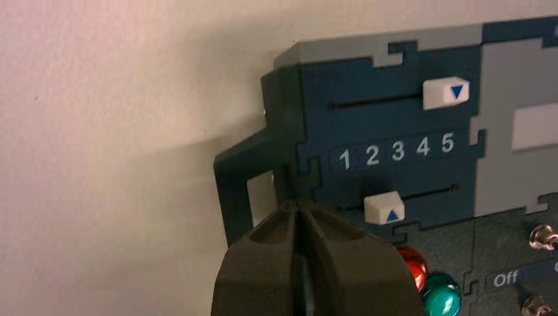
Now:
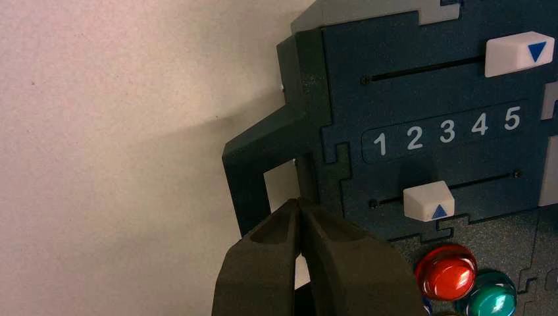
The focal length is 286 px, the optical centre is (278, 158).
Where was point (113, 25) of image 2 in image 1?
[118, 52]
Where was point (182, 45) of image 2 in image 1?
[178, 72]
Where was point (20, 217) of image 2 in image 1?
[3, 227]
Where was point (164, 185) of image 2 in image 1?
[151, 199]
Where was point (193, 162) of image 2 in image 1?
[181, 177]
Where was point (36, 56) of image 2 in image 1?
[43, 75]
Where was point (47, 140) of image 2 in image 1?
[42, 152]
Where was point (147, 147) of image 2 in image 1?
[138, 161]
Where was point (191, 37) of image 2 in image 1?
[186, 66]
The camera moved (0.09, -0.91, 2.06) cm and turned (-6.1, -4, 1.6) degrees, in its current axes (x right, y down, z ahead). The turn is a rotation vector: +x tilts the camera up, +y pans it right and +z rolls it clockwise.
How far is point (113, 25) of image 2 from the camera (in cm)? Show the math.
Match in image 1: (118, 52)
Lens distortion: small
With the camera's turn undone = (118, 52) rotated by (6.1, 4, -1.6) degrees = (134, 25)
Disparity in x = 134 − 113 = 21 px
Pixels from centre = 134 − 278 = -144 px
Depth = (focal length × move right − pixels from centre × move ahead) / disparity = (286 × 0.09 − (-144) × 2.06) / 21 = (25.74 − (-296.64)) / 21 = 322.38 / 21 = 15.4 cm
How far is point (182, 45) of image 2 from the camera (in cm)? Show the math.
Match in image 1: (178, 72)
Lens distortion: small
With the camera's turn undone = (178, 72) rotated by (6.1, 4, -1.6) degrees = (194, 43)
Disparity in x = 194 − 182 = 12 px
Pixels from centre = 194 − 278 = -84 px
Depth = (focal length × move right − pixels from centre × move ahead) / disparity = (286 × 0.09 − (-84) × 2.06) / 12 = (25.74 − (-173.04)) / 12 = 198.78 / 12 = 16.6 cm
